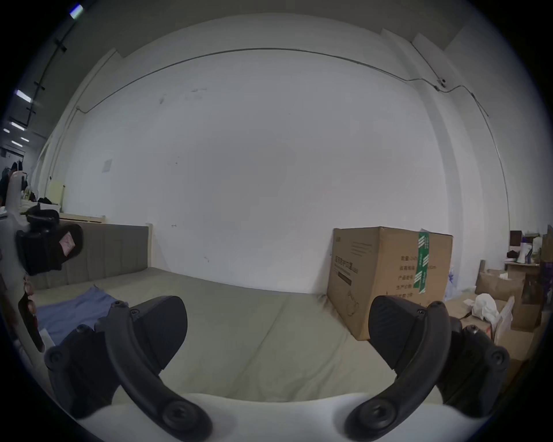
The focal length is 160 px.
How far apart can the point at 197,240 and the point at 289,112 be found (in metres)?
1.32

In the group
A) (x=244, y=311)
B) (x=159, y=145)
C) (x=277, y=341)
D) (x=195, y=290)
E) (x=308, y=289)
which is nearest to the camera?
(x=277, y=341)

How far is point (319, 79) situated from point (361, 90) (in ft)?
1.53

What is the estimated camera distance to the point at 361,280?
2.105 feet

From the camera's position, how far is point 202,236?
1.17m

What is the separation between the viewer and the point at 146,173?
1.23 metres

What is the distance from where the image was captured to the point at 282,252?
1.15m

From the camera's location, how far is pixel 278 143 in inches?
47.22

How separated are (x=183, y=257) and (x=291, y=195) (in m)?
0.98

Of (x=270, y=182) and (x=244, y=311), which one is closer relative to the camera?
(x=244, y=311)

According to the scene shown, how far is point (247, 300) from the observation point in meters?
0.89

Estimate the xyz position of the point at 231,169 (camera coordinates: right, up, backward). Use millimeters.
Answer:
(-351, 401, -1198)

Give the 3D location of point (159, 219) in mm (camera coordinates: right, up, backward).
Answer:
(-1019, 11, -1191)

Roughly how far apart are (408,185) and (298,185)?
3.383 ft

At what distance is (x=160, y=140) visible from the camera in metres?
1.24

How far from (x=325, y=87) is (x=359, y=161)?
85.1cm

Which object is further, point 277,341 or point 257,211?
point 257,211

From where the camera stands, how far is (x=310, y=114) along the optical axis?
1.21 meters

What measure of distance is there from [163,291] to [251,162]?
1076 mm

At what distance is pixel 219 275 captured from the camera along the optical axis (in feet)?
3.76

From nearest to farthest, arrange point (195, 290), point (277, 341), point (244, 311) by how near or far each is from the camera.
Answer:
1. point (277, 341)
2. point (244, 311)
3. point (195, 290)

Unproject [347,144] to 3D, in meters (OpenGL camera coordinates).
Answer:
(0.591, 0.638, -1.178)

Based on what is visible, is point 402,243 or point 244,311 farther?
point 244,311
